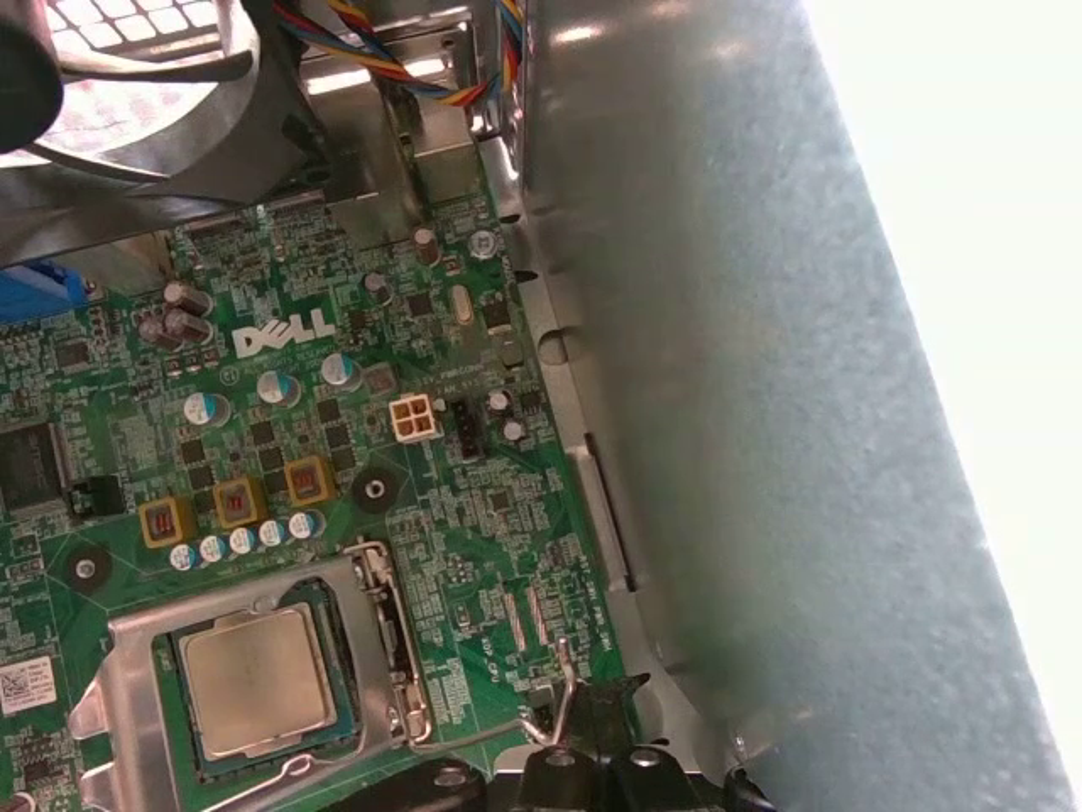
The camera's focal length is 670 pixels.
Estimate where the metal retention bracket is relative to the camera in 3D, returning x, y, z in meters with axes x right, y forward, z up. (-0.095, 0.156, -0.065)
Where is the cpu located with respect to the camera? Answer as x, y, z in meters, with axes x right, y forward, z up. (-0.068, 0.161, -0.065)
